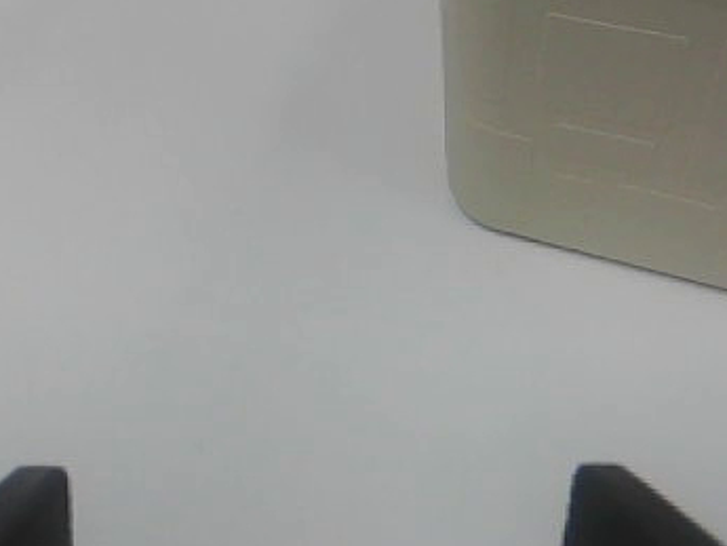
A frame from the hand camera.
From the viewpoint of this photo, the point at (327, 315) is 0.441m away.
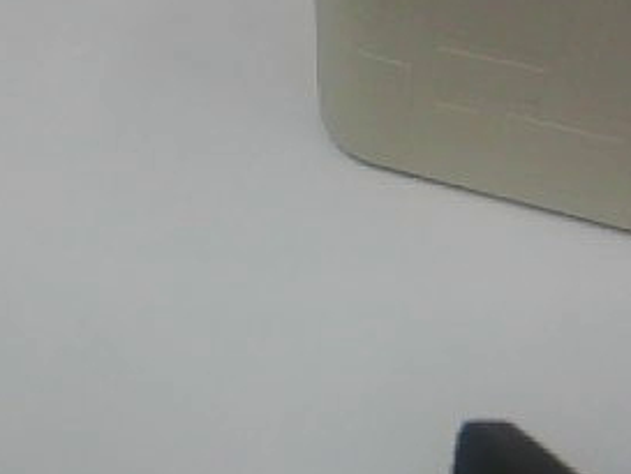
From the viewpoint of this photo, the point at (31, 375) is 0.403m away.
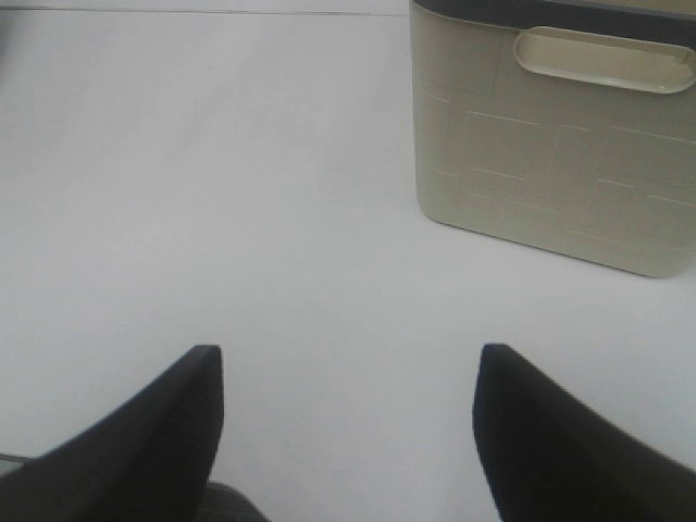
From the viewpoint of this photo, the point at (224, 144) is 0.551m away.
